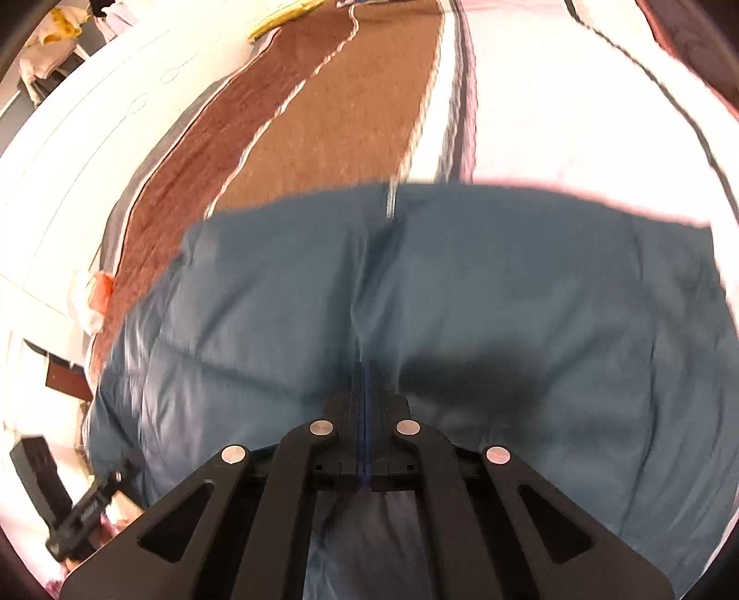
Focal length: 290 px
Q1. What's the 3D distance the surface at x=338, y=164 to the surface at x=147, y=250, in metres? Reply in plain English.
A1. distance from the surface at x=338, y=164 to the surface at x=147, y=250 is roughly 0.393m

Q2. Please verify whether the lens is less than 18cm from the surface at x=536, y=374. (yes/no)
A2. yes

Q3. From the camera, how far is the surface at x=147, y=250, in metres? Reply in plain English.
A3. The surface at x=147, y=250 is at a depth of 0.395m.

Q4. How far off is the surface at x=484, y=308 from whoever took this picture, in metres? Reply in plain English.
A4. The range from the camera to the surface at x=484, y=308 is 0.139m.

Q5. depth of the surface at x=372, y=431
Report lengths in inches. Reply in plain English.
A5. The estimated depth of the surface at x=372, y=431 from the camera is 3.2in.

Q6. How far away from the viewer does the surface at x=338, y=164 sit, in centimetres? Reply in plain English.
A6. In this image, the depth of the surface at x=338, y=164 is roughly 27.7cm.

